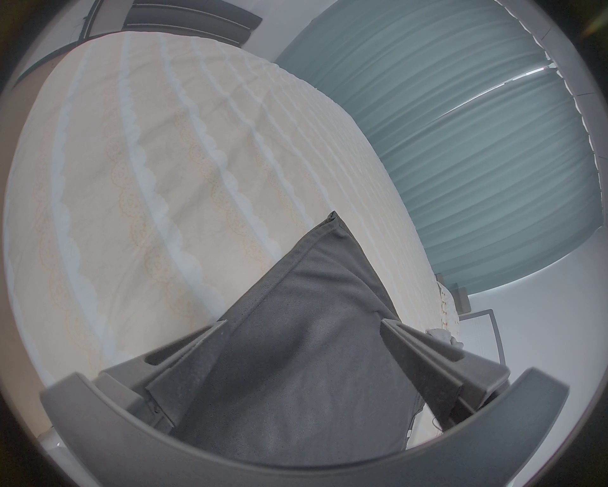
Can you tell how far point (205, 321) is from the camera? Around 10.1 cm.
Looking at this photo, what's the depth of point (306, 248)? Around 19.1 cm.
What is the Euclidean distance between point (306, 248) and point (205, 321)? Around 12.7 cm.
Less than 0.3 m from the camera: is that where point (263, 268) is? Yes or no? Yes.
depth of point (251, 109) Around 21.2 cm.
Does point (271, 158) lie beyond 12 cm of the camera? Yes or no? Yes.
